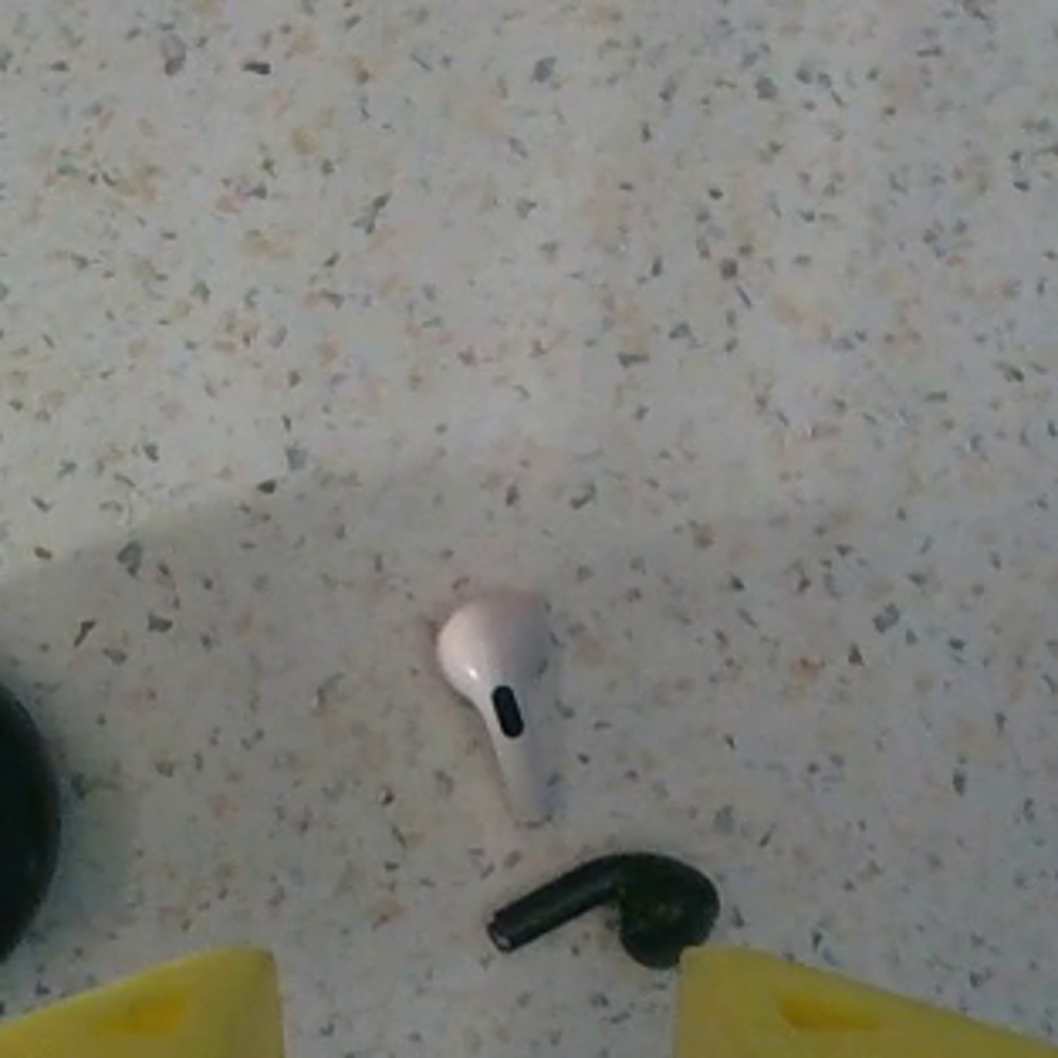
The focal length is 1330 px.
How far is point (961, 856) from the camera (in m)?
0.205
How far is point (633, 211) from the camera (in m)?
0.199
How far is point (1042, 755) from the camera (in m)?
0.208
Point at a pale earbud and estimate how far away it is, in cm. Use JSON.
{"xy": [495, 643], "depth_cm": 18.6}
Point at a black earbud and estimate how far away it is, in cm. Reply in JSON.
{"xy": [667, 904], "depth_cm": 18.7}
